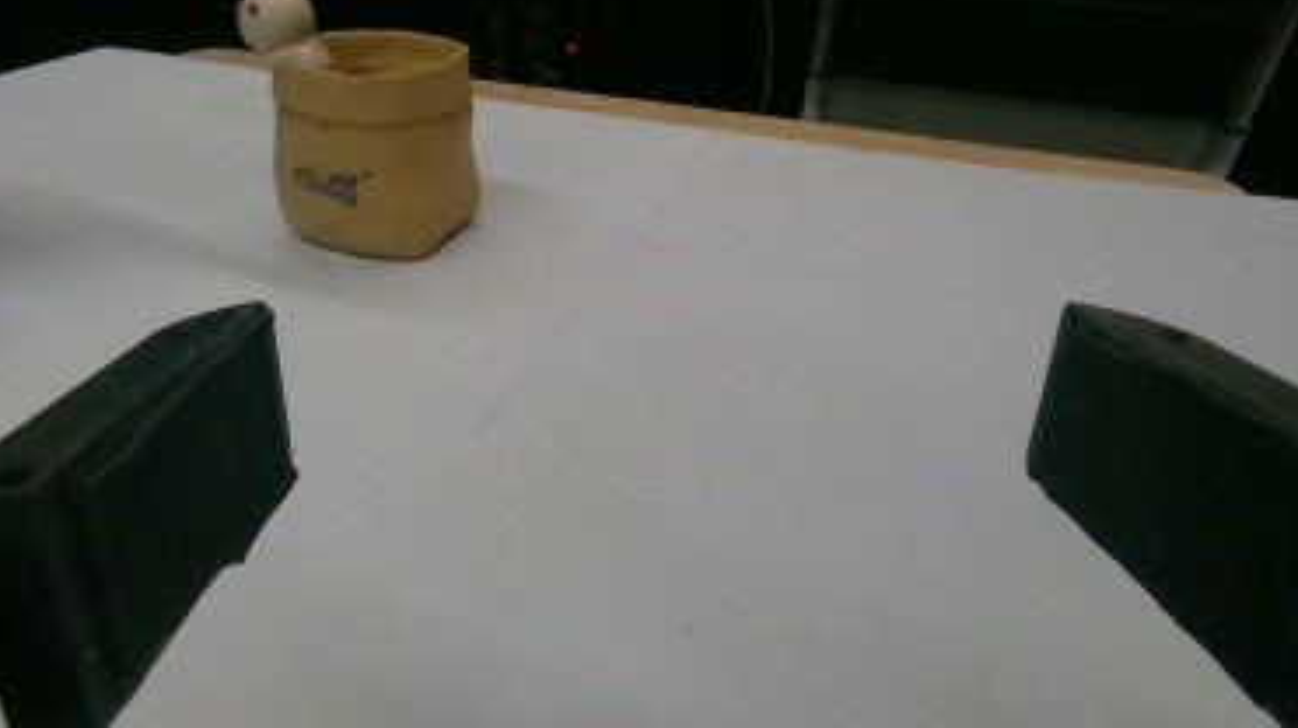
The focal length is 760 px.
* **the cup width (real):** 8 centimeters
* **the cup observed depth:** 29 centimeters
